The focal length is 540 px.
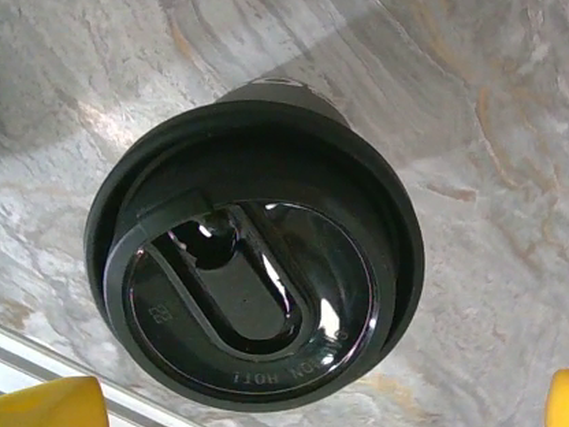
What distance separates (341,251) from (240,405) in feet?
0.174

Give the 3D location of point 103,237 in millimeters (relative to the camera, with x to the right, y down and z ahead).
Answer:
(-45, 6, 135)

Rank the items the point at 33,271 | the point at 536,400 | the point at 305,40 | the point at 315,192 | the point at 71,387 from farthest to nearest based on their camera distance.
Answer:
the point at 536,400 > the point at 33,271 > the point at 305,40 > the point at 315,192 > the point at 71,387

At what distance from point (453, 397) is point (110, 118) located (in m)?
0.236

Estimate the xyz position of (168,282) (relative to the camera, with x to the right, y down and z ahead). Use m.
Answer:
(-0.027, 0.016, 0.128)

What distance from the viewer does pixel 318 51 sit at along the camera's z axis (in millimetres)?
222

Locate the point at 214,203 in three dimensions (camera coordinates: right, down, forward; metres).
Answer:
(-0.015, -0.002, 0.115)

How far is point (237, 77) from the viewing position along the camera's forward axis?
0.229m

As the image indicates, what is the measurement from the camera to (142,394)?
0.312m

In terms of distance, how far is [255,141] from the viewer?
0.409 ft

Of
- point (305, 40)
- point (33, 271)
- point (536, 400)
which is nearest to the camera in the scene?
point (305, 40)

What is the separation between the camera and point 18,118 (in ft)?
0.794

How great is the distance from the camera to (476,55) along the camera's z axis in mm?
219

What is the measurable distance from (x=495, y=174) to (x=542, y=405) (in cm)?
15.2

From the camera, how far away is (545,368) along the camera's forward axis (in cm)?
29.0

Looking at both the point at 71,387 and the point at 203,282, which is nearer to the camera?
the point at 71,387

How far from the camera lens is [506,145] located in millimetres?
235

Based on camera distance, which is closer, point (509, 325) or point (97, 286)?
point (97, 286)

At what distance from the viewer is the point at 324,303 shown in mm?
130

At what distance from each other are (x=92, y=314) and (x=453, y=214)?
192 mm

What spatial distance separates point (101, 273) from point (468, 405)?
0.246m

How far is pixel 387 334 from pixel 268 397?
0.036 m
